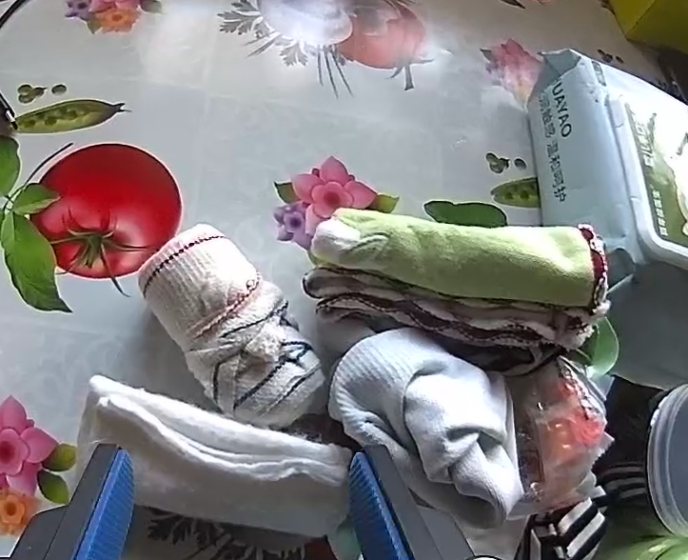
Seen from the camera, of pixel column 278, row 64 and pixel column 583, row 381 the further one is pixel column 278, row 64.
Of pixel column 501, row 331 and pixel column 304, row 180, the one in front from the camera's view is pixel column 501, row 331.
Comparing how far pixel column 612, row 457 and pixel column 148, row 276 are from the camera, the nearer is pixel column 148, row 276.
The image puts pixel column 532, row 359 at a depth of twenty-three centimetres.
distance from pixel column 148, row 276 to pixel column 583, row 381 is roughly eighteen centimetres
